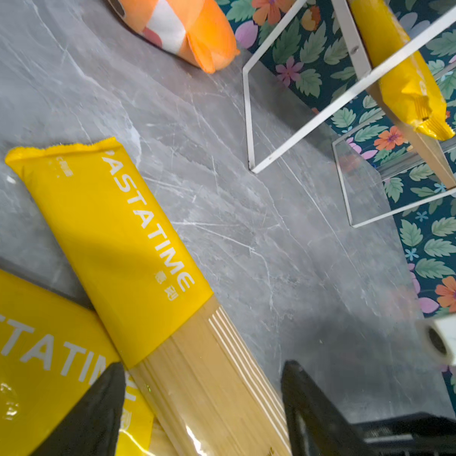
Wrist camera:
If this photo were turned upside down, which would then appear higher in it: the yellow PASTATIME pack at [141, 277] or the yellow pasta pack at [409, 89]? the yellow PASTATIME pack
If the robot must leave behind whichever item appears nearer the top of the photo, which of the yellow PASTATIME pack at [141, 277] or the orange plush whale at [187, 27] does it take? the yellow PASTATIME pack
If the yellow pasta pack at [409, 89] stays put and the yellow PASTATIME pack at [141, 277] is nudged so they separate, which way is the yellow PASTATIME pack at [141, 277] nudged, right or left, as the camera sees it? left
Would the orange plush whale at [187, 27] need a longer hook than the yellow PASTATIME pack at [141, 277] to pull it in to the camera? yes
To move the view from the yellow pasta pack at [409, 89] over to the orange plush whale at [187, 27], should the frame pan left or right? left
